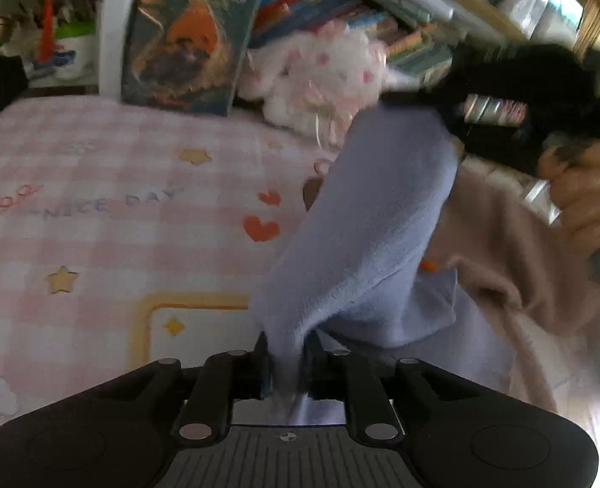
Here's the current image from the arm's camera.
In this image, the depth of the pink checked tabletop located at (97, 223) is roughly 24.2 cm.
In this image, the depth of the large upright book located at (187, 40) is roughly 34.2 cm.
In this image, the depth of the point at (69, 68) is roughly 37.3 cm.
